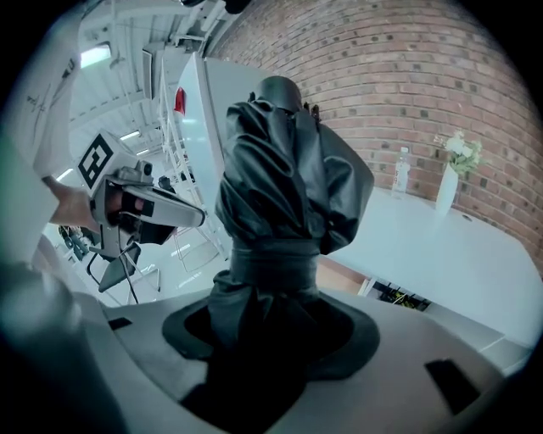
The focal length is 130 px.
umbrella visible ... YES
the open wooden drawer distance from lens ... open wooden drawer not found
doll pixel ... not visible
